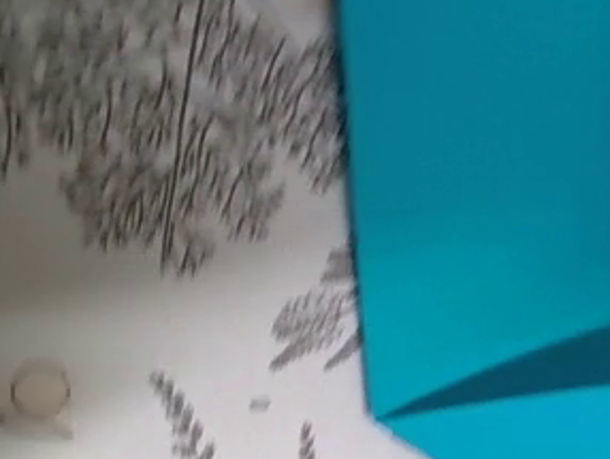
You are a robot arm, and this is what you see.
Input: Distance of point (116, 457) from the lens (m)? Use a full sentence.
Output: Point (116, 457) appears at a camera distance of 0.126 m.
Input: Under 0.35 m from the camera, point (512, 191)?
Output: Yep.
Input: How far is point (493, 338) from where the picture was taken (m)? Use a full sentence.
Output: By my estimate, point (493, 338) is 0.159 m from the camera.
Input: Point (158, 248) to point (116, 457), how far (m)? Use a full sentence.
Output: As the crow flies, point (158, 248) to point (116, 457) is 0.031 m.
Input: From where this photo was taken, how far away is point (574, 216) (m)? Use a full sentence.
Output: Along the camera's viewing axis, point (574, 216) is 0.166 m out.
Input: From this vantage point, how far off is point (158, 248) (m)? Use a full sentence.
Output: Point (158, 248) has a depth from the camera of 0.126 m.
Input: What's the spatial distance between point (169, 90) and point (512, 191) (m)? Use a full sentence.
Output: From point (169, 90) to point (512, 191) it is 0.068 m.
